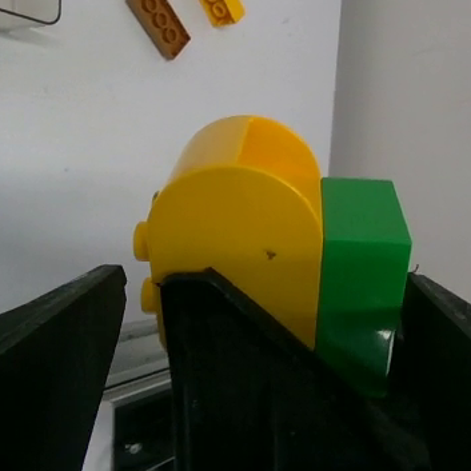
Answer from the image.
Which way, left or right in the image, would the green lego at <364, 251> be shoved if the rounded yellow lego at <234, 212> were pushed straight into it?
Answer: right
If the image's left-right axis were kept as is, which side of the green lego at <364, 251> would the rounded yellow lego at <234, 212> be on: left or right?
Answer: left
